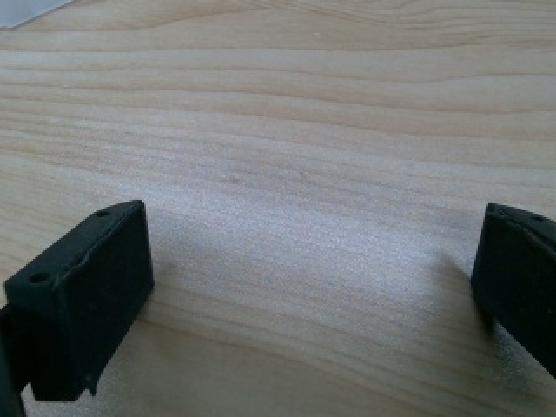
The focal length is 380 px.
Question: Roughly how far is point (308, 171) from point (430, 301) in the actual scene?
[A] 2.3 cm [B] 5.0 cm
Answer: B

Question: distance point (152, 242) and point (313, 98)
[A] 3.4 cm [B] 14.7 cm [C] 7.1 cm
Answer: C

Question: Tell me the distance from the viewpoint to point (308, 171).
[A] 22.6 cm [B] 11.7 cm [C] 43.8 cm
Answer: B

